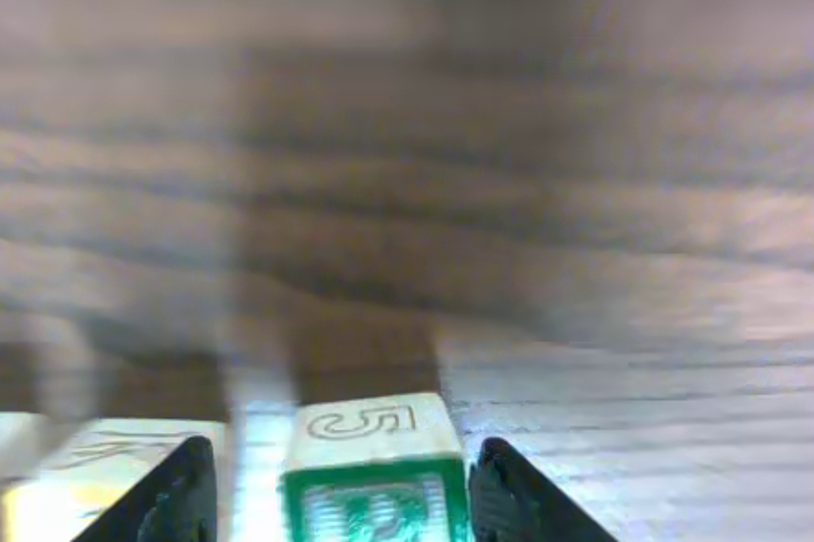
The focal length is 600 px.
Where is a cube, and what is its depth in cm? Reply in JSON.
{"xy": [373, 480], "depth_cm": 8.6}
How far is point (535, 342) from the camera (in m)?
0.114
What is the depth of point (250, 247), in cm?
11.4
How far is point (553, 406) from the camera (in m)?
0.116
